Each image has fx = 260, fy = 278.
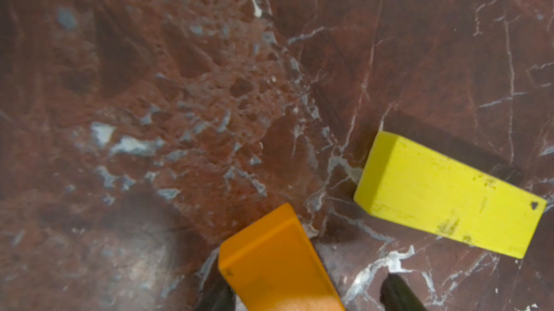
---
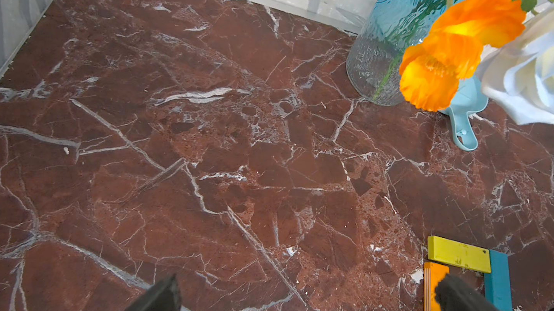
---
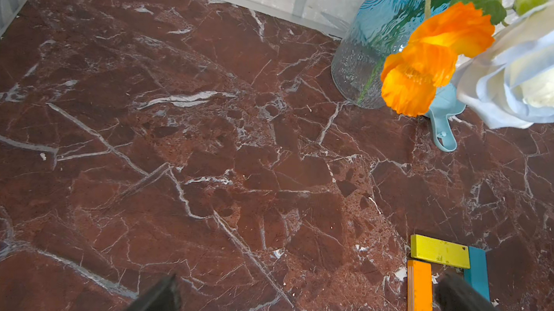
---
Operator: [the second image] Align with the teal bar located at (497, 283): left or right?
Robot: right
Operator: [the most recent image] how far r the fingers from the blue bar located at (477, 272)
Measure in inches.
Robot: 15.4
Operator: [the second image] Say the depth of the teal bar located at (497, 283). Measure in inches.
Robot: 13.9
